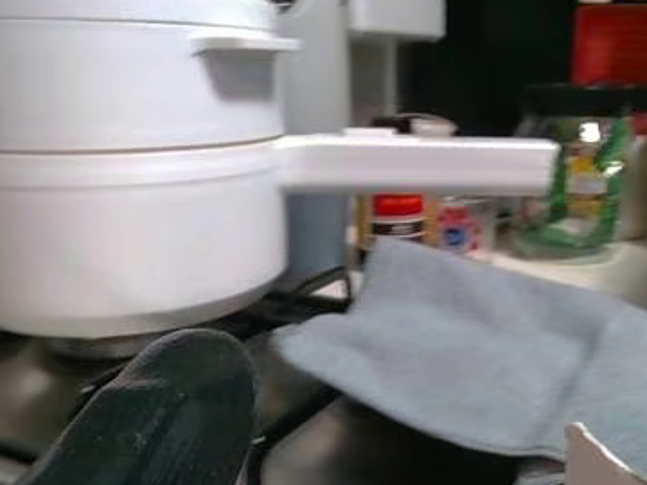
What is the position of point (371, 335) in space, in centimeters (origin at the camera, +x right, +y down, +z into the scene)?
(2.3, 4.4, 34.4)

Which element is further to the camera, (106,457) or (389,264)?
(389,264)

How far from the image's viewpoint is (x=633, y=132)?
671 mm

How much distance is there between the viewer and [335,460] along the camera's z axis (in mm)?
317

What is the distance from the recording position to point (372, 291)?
0.399 metres

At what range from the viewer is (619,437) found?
0.255 metres

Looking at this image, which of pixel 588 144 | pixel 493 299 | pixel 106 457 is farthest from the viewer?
pixel 588 144

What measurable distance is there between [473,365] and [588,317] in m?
0.071

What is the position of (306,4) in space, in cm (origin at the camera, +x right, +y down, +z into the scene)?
(-1.1, -17.6, 56.3)

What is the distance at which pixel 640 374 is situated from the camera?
29.1 cm

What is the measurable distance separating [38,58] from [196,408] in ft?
1.009

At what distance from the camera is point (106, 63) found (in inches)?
13.78

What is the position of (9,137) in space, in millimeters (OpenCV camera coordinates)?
(-140, -47, 357)

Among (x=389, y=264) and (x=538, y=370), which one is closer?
(x=538, y=370)

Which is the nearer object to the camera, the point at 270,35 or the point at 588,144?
the point at 270,35

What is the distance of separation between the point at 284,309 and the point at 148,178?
127 millimetres

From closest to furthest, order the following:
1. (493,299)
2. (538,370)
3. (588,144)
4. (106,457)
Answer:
(106,457) < (538,370) < (493,299) < (588,144)

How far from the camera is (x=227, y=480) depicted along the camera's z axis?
0.086 meters

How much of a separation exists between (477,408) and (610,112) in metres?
0.441

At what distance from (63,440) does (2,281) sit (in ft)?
1.094

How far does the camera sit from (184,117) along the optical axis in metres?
0.369

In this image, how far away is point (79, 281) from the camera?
0.370 meters

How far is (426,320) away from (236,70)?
0.158 meters
